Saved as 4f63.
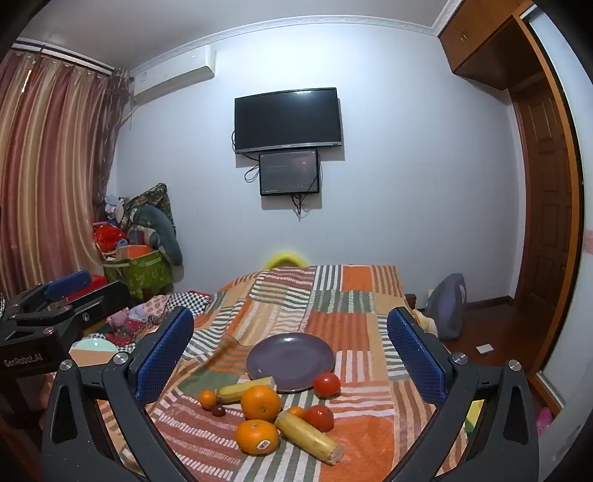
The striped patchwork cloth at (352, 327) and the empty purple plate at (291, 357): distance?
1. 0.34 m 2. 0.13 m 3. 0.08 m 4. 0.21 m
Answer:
4
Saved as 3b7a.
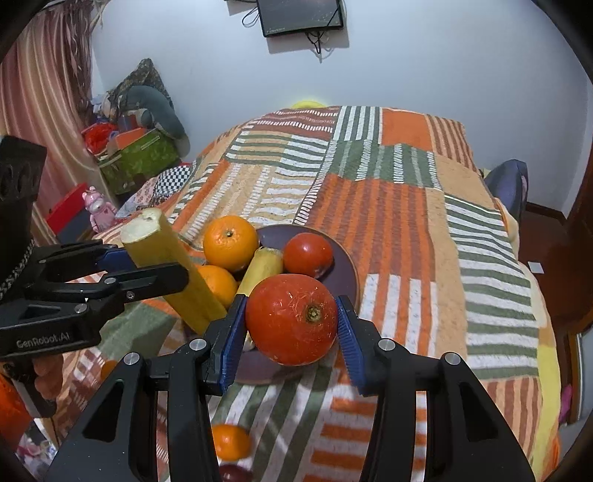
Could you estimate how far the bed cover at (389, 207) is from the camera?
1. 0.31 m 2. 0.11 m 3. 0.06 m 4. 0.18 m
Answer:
1
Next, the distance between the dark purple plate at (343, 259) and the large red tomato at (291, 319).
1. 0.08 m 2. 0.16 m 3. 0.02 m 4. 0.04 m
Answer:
2
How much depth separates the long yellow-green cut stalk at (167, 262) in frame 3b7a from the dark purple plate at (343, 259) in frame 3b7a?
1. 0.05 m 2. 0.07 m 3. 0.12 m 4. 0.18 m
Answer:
3
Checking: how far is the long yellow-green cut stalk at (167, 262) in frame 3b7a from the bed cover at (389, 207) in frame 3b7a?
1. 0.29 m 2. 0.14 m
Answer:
1
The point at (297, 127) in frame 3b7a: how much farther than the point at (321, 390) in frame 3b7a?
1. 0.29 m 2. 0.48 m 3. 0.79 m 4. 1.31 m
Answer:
1
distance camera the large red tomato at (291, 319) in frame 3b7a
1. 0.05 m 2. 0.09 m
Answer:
2
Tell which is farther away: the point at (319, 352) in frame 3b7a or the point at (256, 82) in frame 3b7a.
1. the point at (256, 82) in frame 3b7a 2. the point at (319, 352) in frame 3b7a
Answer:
1
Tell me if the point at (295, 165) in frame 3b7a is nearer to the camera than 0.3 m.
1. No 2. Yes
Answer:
1
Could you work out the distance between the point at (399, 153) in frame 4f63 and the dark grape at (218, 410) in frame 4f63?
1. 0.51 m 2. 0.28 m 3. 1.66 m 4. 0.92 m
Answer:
3
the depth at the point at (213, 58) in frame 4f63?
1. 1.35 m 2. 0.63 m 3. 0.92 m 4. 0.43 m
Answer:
1
